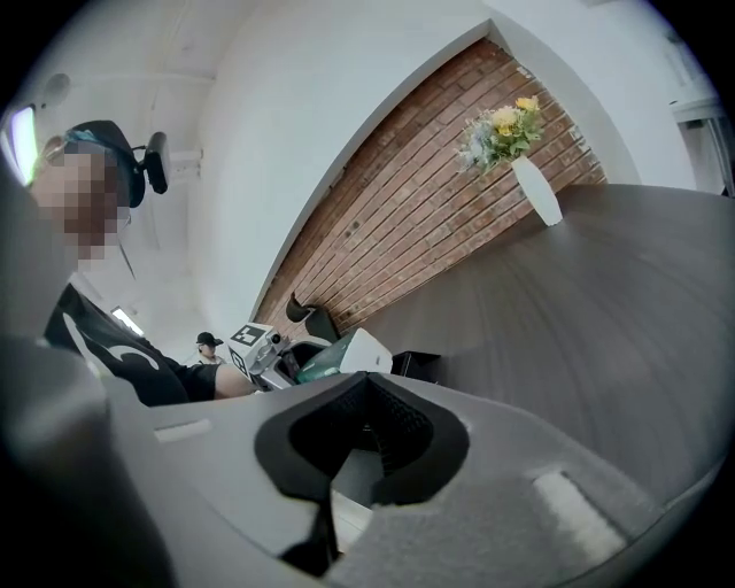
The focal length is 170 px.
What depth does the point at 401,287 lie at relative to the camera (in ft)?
2.86

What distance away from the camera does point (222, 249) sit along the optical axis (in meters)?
1.30

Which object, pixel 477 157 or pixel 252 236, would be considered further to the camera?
pixel 252 236

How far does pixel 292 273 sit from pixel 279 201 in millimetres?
525

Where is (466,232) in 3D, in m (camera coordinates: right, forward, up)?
(0.403, 0.629, 0.248)

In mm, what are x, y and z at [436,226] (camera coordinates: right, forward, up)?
(291, 672, 280)

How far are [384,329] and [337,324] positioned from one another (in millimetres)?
608

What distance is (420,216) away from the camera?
0.68 m

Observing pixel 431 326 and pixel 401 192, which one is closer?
pixel 431 326

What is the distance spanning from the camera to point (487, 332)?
278mm

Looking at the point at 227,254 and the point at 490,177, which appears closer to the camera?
the point at 490,177

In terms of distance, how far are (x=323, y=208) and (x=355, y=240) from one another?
0.25 metres

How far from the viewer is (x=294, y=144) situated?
2.026 feet

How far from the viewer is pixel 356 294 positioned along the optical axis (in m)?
1.02

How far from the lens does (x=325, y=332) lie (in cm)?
104.3

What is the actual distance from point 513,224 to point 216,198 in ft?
6.30

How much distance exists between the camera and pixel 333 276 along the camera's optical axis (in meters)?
1.03
